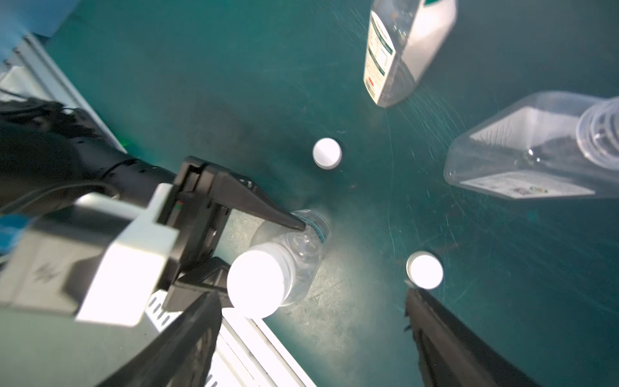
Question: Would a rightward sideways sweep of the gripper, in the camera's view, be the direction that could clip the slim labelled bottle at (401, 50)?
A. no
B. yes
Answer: B

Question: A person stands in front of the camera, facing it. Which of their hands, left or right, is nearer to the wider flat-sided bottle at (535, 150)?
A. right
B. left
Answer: B

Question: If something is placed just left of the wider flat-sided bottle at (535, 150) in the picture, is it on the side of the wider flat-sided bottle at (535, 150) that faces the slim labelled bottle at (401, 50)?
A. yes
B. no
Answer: A

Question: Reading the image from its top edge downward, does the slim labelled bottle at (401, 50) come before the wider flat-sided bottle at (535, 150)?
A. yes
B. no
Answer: A

